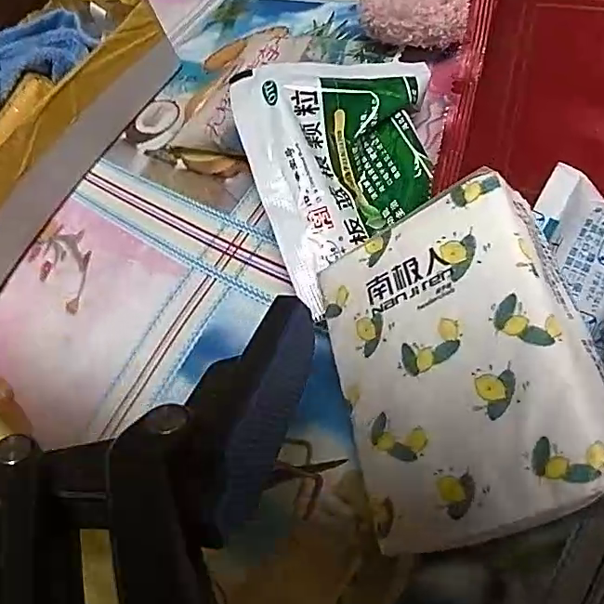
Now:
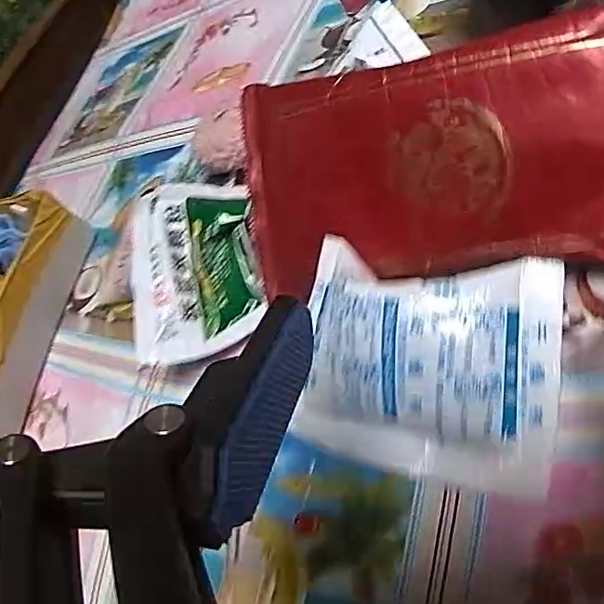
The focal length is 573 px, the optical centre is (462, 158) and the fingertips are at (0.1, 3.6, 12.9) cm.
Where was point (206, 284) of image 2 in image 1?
[347, 168]
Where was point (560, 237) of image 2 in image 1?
out of view
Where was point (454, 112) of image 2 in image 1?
out of view
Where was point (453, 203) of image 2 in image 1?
out of view
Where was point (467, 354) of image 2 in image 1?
out of view
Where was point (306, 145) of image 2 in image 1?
[568, 47]
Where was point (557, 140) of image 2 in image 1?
out of view
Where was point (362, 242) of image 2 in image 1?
out of view
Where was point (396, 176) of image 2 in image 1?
out of view
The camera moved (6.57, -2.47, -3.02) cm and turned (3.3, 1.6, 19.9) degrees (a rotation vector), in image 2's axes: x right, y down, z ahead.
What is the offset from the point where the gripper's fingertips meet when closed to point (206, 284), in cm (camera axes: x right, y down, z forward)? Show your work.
In image 1: (347, 168)
Lens distortion: too large to triangulate
Depth by eye ~ 20.3 cm
Right of the camera ~ -9.9 cm
Down from the camera ~ 4.9 cm
From the fingertips = (right, down, depth) - fingertips = (-9.9, 4.9, 20.3) - (0.1, 3.6, 12.9) = (-10.0, 1.3, 7.4) cm
Between the fingers? no
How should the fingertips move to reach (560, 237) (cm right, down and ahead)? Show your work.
In image 1: out of view, so can't triangulate
Depth by eye ~ 15.3 cm
Right of the camera = (x - centre x) * depth / focal length = (560 - 462) * 15.3 / 573 = 2.6 cm
Down from the camera = (y - centre y) * depth / focal length = (237 - 158) * 15.3 / 573 = 2.1 cm
From the fingertips = (right, down, depth) - fingertips = (2.6, 2.1, 15.3) - (0.1, 3.6, 12.9) = (2.5, -1.5, 2.4) cm
Between the fingers? no
